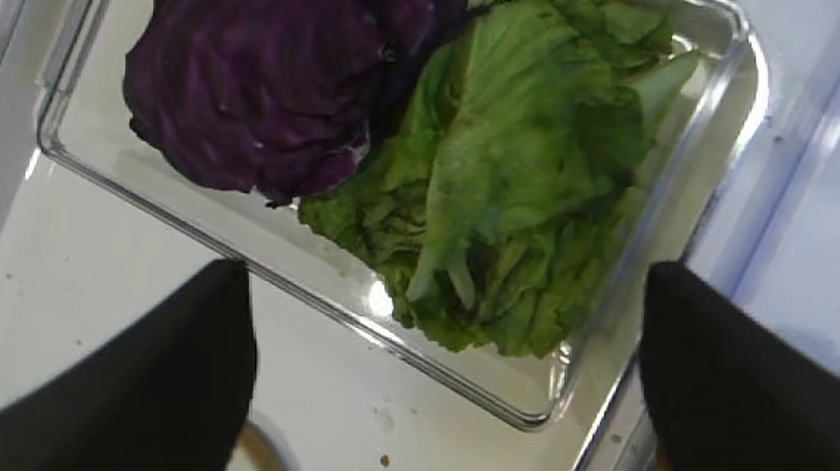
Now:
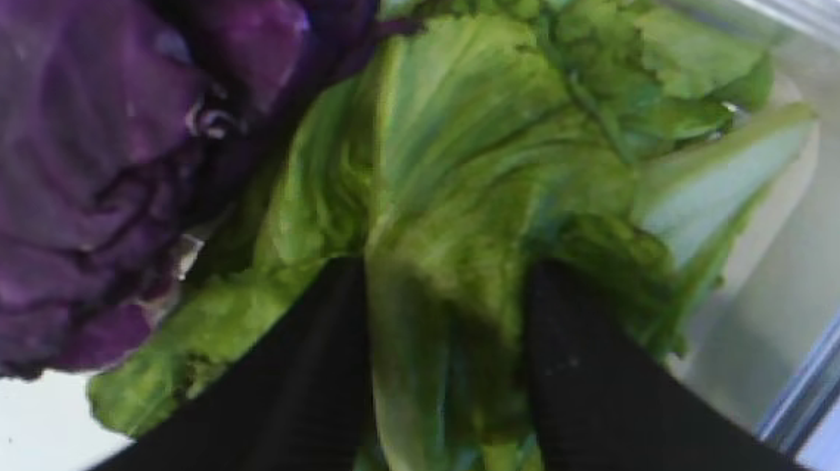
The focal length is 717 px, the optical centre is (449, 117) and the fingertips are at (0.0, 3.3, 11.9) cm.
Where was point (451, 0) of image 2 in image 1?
[504, 2]
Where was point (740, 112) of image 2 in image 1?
[659, 54]
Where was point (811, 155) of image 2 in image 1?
[699, 75]
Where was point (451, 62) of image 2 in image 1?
[506, 26]
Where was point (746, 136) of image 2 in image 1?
[665, 63]
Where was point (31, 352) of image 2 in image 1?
[297, 174]
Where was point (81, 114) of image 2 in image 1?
[330, 49]
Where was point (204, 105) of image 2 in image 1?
[385, 46]
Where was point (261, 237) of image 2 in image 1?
[403, 129]
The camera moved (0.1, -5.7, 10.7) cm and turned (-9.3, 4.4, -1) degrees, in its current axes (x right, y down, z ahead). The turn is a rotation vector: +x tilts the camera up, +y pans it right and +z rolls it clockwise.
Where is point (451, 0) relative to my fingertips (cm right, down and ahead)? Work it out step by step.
In image 1: (504, 2)
Lens distortion: small
With the camera's turn undone = (504, 2) rotated by (9.3, -4.4, 1) degrees = (453, -121)
Disparity in y = -121 − 0 = -121 px
Pixels from centre = -121 − 117 = -238 px
Depth = (focal length × move down − pixels from centre × move ahead) / disparity = (717 × (-5.7) − (-238) × 10.7) / (-121) = (-4086.9 − (-2546.6)) / (-121) = -1540.3 / (-121) = 12.7 cm
Right of the camera = (x − centre x) × depth / focal length = (451 − 449) × 12.7 / 717 = 0.0 cm
Down from the camera = (y − centre y) × depth / focal length = (0 − 117) × 12.7 / 717 = -2.1 cm
Offset = (right, down, depth) − fingertips = (0.0, -2.1, 12.7) − (0.0, 3.3, 11.9) = (0.0, -5.4, 0.8) cm
Between the fingers? no
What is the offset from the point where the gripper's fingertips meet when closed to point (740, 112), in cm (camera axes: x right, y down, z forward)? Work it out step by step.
In image 1: (659, 54)
Lens distortion: small
With the camera's turn undone = (659, 54) rotated by (9.3, -4.4, 1) degrees = (607, -60)
Disparity in y = -60 − 112 = -172 px
Pixels from centre = -60 − 117 = -177 px
Depth = (focal length × move down − pixels from centre × move ahead) / disparity = (717 × (-5.7) − (-177) × 10.7) / (-172) = (-4086.9 − (-1893.9)) / (-172) = -2193 / (-172) = 12.8 cm
Right of the camera = (x − centre x) × depth / focal length = (740 − 449) × 12.8 / 717 = 5.2 cm
Down from the camera = (y − centre y) × depth / focal length = (112 − 117) × 12.8 / 717 = -0.1 cm
Offset = (right, down, depth) − fingertips = (5.2, -0.1, 12.8) − (0.0, 3.3, 11.9) = (5.2, -3.4, 0.9) cm
Between the fingers? no
